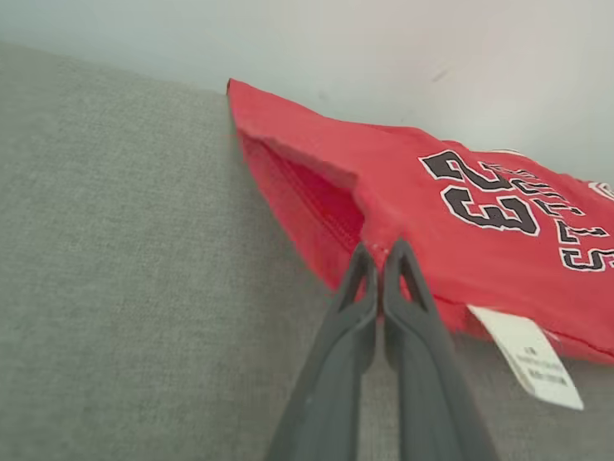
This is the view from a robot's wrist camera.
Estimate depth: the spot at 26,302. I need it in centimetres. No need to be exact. 15
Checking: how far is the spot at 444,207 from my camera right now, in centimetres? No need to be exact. 25
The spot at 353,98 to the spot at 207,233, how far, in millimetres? 319
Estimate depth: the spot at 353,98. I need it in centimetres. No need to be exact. 45
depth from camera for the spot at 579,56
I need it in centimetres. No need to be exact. 41
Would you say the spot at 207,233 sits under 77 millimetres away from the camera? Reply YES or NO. NO
